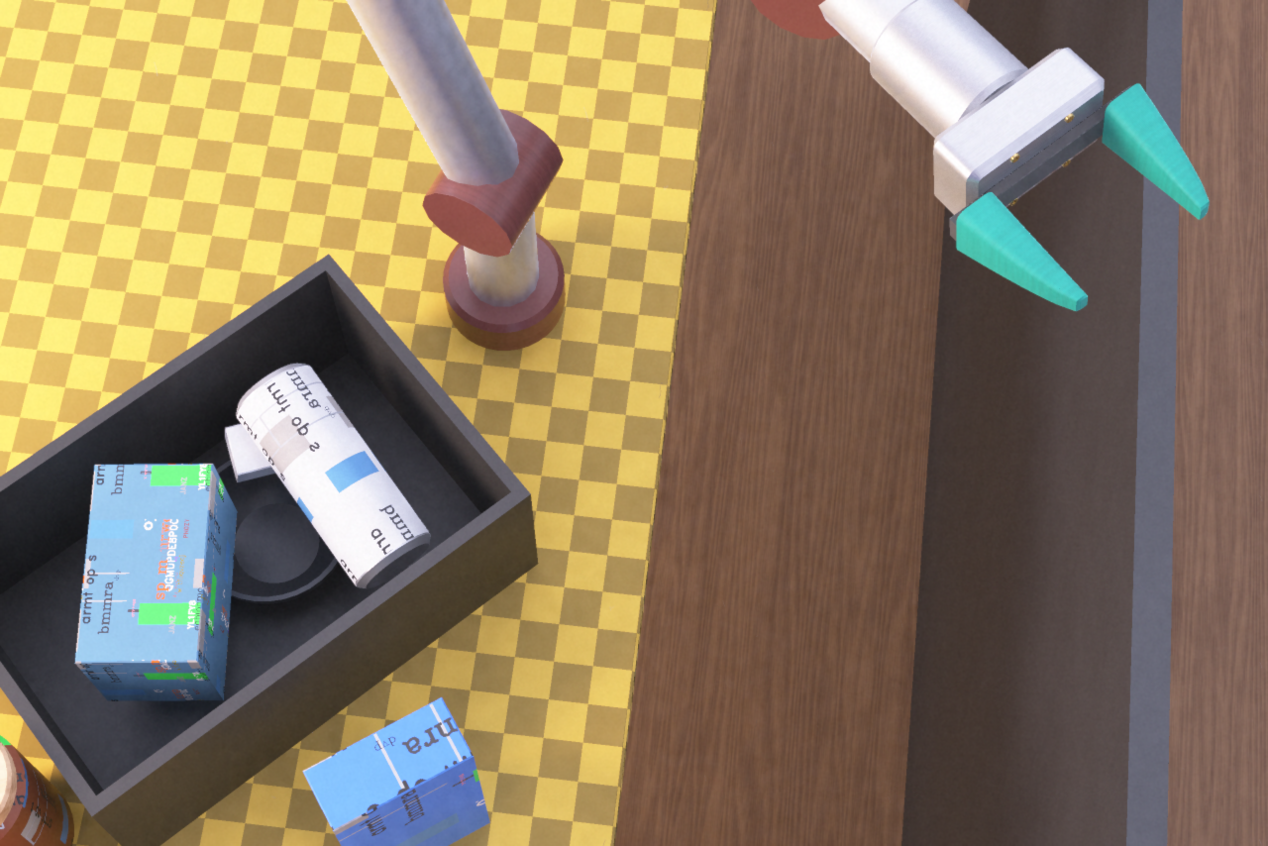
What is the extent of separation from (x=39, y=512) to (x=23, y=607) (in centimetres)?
7.9

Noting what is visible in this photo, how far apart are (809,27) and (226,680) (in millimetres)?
534

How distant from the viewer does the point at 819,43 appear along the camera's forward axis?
2450 millimetres

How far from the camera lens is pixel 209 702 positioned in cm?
129.5

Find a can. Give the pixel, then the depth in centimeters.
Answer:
[333,475], 123.4 centimeters

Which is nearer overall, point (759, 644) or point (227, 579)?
point (227, 579)

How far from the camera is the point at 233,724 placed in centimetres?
118.7

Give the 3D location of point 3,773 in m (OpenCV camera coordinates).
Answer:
(-0.338, 0.188, 1.140)

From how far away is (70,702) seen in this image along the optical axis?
1294 millimetres

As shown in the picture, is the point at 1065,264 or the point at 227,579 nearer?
the point at 227,579

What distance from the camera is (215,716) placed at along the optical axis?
1171 millimetres

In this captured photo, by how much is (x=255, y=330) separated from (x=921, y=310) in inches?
46.08

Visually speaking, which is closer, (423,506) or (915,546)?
(423,506)

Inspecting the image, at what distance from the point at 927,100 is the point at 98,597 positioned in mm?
538

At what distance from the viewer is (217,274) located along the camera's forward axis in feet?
4.64

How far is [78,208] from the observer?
4.702 feet

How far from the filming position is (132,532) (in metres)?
1.21

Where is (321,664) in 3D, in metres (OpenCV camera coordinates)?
(-0.178, 0.137, 1.208)
